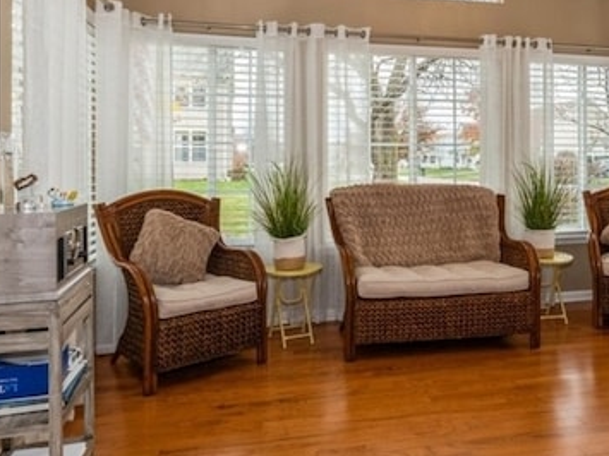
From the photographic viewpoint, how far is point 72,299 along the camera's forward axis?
2088 mm

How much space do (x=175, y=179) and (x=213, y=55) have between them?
95 centimetres

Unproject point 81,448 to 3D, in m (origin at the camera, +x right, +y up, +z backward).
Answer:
(-0.80, -0.80, -2.34)

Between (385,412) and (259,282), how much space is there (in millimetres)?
1132

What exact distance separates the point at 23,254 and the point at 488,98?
3.53 metres

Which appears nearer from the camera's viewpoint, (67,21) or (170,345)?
(67,21)

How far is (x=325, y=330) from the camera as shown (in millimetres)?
4255

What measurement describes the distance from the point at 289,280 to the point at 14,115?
220cm

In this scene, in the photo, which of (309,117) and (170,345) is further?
(309,117)

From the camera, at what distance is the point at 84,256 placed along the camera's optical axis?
2294mm

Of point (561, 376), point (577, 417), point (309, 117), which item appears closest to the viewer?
point (577, 417)

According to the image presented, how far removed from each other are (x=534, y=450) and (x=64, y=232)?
2.02 metres

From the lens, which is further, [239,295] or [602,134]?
[602,134]

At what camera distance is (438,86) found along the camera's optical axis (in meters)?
4.43

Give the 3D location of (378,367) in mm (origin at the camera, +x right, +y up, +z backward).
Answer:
(458, -831, -3476)

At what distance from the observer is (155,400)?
3170mm

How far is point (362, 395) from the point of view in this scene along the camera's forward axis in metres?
3.09

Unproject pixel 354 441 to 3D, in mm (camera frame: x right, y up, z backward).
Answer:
(232, -925, -2583)

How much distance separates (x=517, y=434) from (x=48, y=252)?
2032 mm

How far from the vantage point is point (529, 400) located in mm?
2876

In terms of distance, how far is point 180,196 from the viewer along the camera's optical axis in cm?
388

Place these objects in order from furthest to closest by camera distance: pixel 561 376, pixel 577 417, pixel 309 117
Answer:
1. pixel 309 117
2. pixel 561 376
3. pixel 577 417

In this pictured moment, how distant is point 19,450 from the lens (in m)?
2.44
